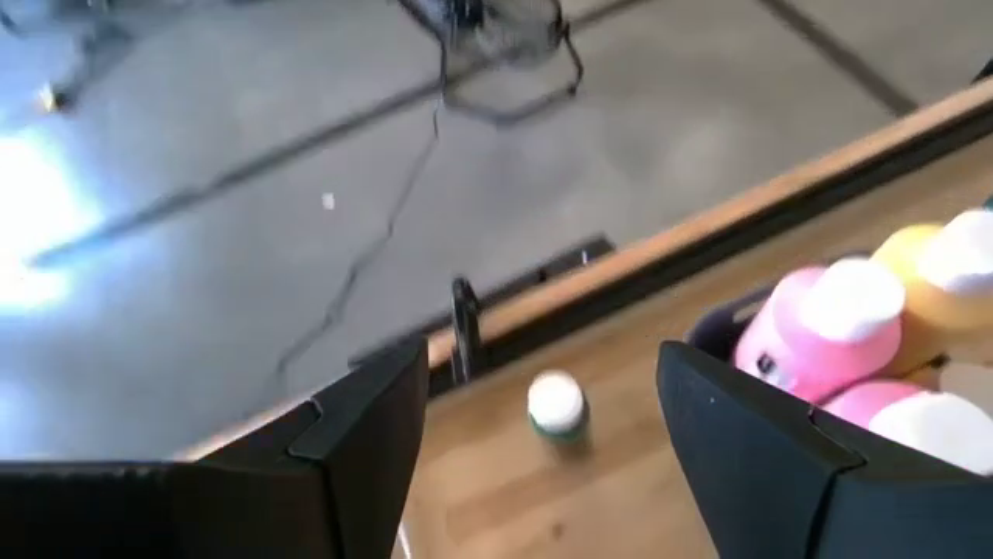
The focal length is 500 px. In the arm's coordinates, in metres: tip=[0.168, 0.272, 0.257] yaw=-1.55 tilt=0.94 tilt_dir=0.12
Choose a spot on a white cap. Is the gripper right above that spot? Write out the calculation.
White cap: pixel (854, 302)
Going straight down, the gripper lands at: (575, 531)
Offset right in the picture ≈ 0.112 m
Offset up in the picture ≈ 0.052 m
Picture right, in the arm's axes = (cos(yaw), sin(yaw)) = (cos(-1.55), sin(-1.55)) = (0.021, -1.000)
Picture up, in the arm's axes = (-sin(yaw), cos(yaw)) = (1.000, 0.021)
Move = offset right × picture right + offset up × picture up = 0.112 × (0.021, -1.000) + 0.052 × (1.000, 0.021) = (0.054, -0.111) m
Goal = tip + move = (0.168, 0.272) + (0.054, -0.111) = (0.222, 0.161) m
Distance to move = √(0.054² + (-0.111)²) = 0.123 m
Lined up (within 0.02 m)? 0.123 ≥ 0.02, so no
